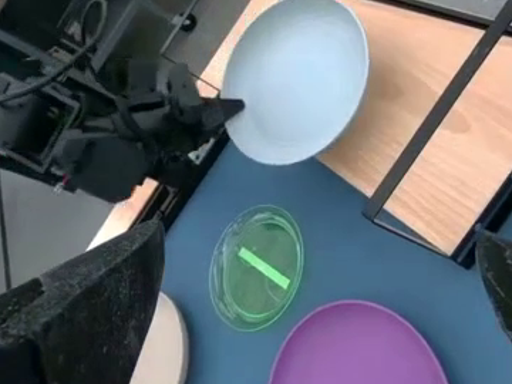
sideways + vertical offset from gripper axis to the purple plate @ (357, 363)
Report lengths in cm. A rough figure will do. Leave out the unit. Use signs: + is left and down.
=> -7, 28
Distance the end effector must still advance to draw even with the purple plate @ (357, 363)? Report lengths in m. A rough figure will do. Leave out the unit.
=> 0.25
